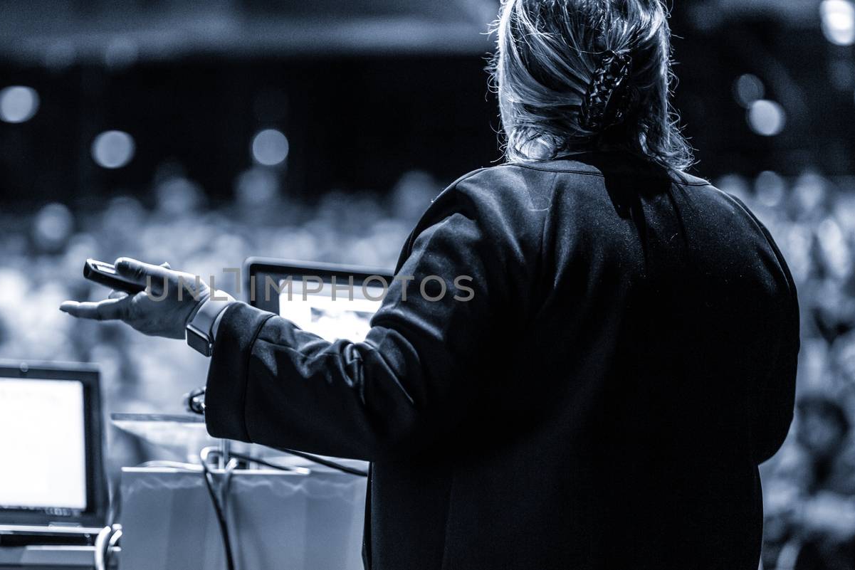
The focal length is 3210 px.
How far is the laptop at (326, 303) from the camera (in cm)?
465.7
